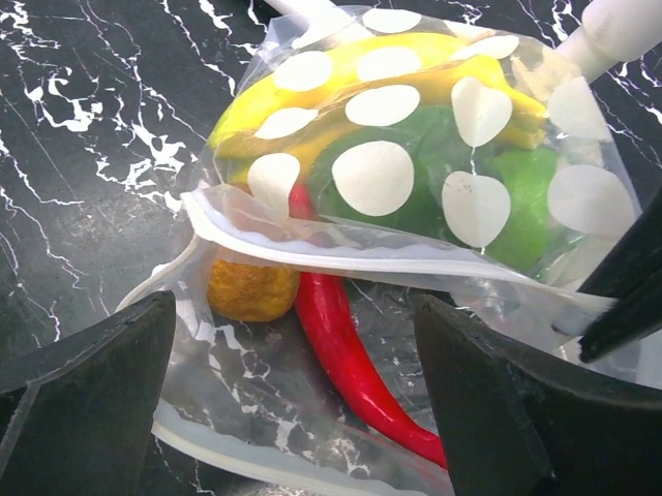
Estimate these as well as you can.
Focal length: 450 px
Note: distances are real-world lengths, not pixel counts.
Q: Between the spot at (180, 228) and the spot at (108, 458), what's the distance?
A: Just about 161 millimetres.
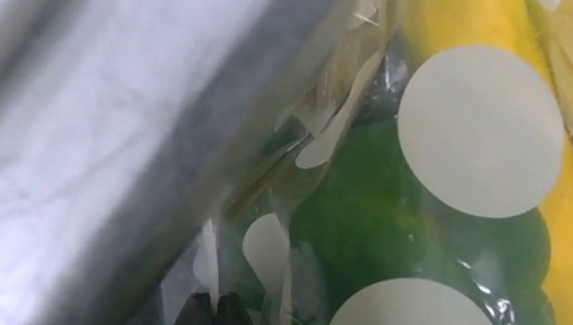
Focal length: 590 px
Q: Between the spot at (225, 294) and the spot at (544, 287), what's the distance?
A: Just about 61 millimetres.
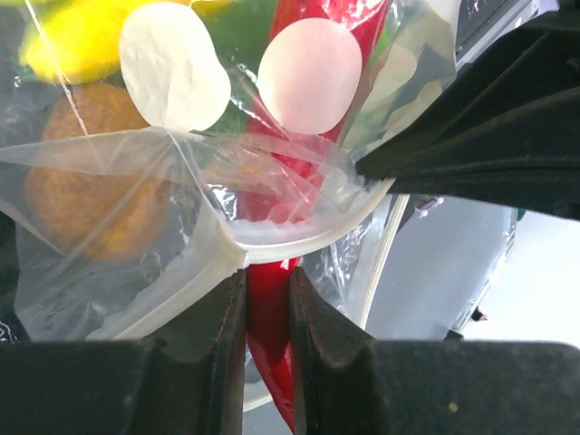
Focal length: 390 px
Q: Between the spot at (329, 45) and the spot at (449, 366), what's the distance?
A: Just about 91 millimetres.
